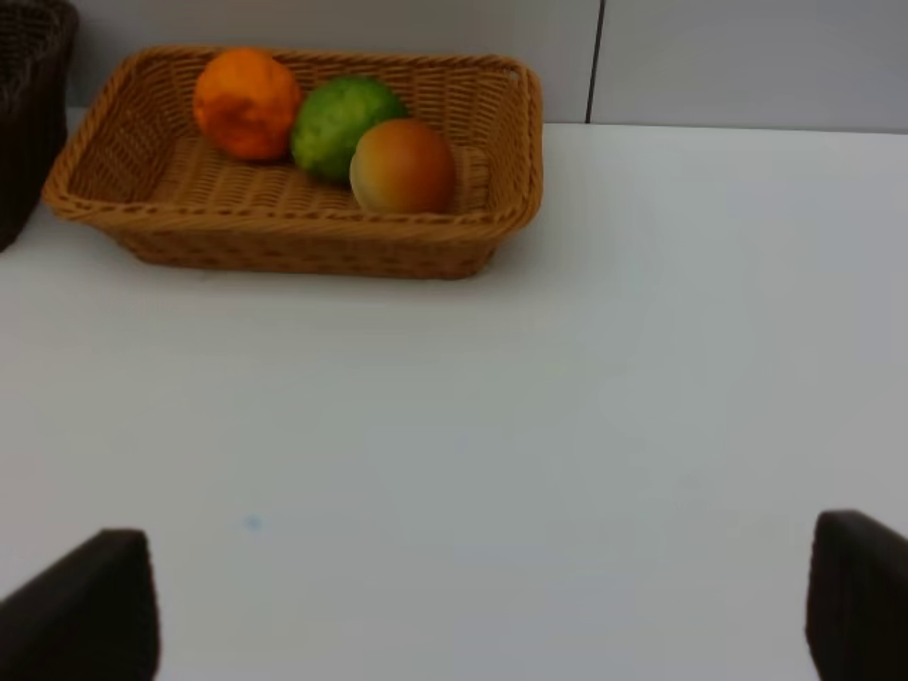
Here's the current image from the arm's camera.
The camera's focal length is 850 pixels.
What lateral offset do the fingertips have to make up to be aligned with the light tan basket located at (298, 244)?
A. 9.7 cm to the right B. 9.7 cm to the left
B. 9.7 cm to the left

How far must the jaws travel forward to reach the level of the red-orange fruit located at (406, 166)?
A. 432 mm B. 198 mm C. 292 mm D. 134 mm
A. 432 mm

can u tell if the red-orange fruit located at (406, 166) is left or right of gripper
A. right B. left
B. left

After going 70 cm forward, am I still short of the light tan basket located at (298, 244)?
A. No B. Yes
A. No

